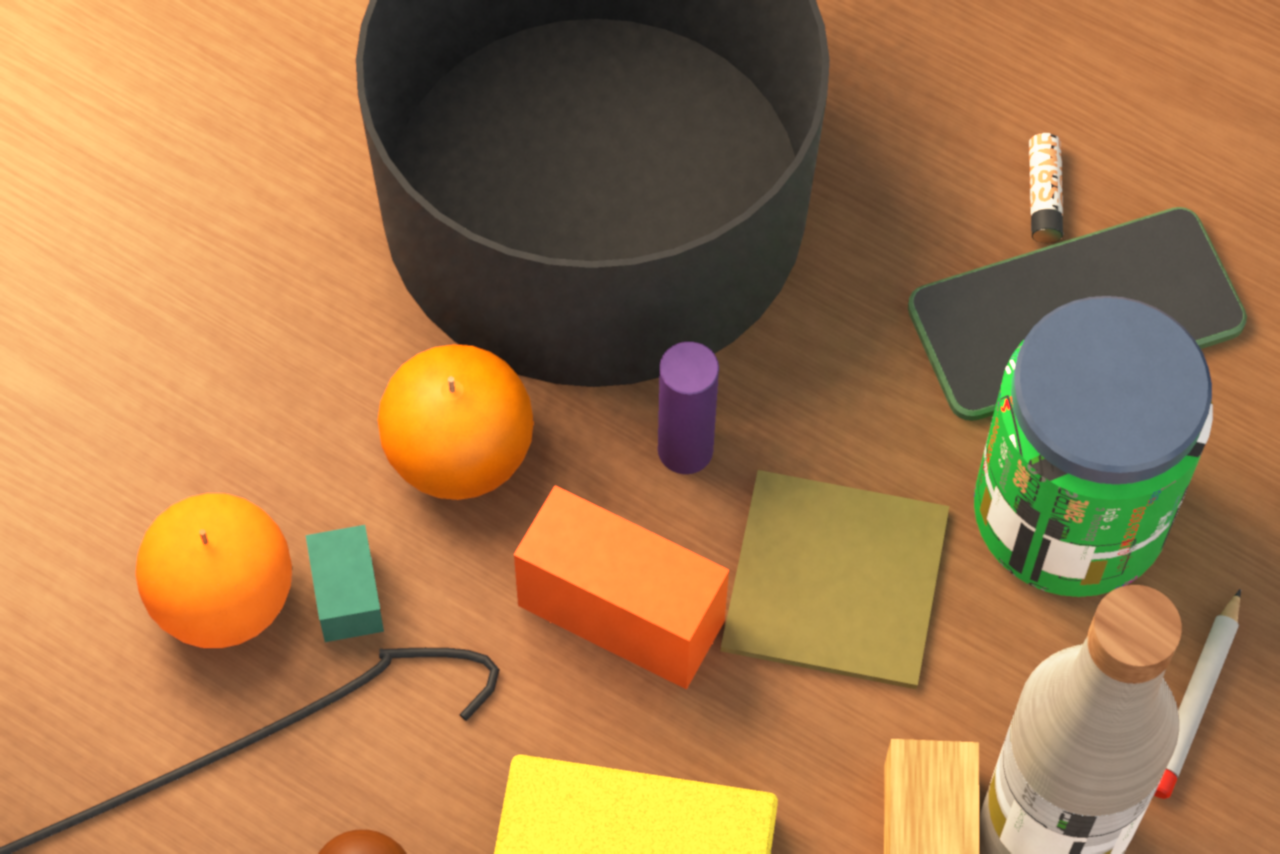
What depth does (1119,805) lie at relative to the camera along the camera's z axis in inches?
43.86

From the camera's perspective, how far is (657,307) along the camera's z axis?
1.264 metres

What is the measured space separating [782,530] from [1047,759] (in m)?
0.224

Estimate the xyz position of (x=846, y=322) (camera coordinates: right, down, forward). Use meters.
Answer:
(0.092, -0.047, 1.342)

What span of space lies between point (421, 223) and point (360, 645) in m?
0.181

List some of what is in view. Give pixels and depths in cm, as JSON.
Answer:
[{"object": "phone", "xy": [1036, 282], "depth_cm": 134.2}]

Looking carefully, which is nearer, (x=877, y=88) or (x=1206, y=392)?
(x=1206, y=392)

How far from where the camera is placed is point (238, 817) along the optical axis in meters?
1.239

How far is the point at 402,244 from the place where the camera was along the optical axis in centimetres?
130.1

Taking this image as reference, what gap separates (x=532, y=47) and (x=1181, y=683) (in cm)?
42.0

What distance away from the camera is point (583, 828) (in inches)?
47.71

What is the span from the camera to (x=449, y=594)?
1.283 meters

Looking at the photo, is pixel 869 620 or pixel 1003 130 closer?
pixel 869 620

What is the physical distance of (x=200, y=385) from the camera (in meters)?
1.326

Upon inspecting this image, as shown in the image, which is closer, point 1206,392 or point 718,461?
point 1206,392

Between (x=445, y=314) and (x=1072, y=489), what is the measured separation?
29.6 cm

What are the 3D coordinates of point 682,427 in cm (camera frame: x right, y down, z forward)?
(1.8, 0.0, 126.6)

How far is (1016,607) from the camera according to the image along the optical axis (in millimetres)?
1282
